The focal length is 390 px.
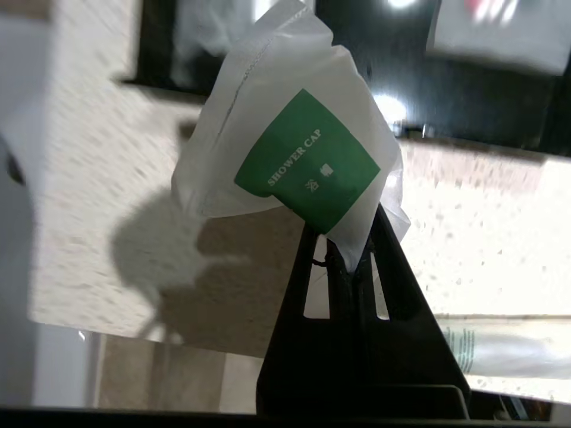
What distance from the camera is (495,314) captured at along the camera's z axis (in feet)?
0.67

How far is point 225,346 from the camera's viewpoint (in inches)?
8.70

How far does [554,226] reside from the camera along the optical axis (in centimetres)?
19.6

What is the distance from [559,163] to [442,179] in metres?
0.06

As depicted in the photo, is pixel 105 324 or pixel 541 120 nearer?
pixel 541 120

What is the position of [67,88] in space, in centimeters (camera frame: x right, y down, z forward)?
(-11.3, -6.5, 20.9)

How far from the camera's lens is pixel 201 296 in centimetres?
21.8

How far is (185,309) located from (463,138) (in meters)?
0.17

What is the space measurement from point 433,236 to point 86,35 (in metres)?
0.21

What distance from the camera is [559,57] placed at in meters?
0.18

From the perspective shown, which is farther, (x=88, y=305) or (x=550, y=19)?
(x=88, y=305)

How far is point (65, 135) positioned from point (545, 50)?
0.25 m

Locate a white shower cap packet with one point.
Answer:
[306,161]

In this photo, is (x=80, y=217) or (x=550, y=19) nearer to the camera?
(x=550, y=19)

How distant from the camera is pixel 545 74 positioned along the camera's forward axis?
0.592 feet

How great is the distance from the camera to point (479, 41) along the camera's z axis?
179mm

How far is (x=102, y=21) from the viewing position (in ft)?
0.66

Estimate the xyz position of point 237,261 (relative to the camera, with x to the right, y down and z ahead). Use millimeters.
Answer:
(-26, 26, 214)
